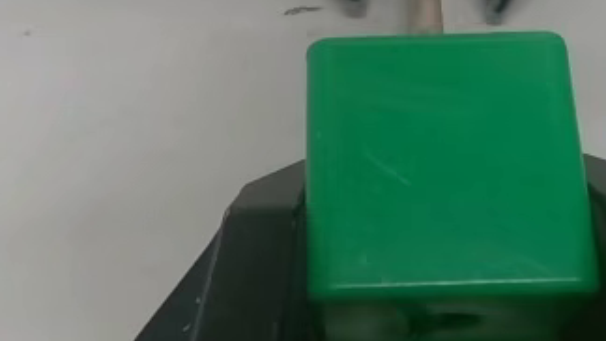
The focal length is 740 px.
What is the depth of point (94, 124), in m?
0.111
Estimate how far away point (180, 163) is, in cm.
10.6
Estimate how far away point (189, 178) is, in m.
0.105
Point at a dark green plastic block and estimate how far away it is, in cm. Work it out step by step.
Location: (447, 182)
Edge pixels: (306, 197), (585, 189)
Span in the image = √((585 − 306)² + (197 − 189)²) = 279 px
Actual span ≈ 2.8 cm
Distance from the camera = focal length × actual span ÷ span in the image = 740 × 2.8 ÷ 279 = 7.4 cm
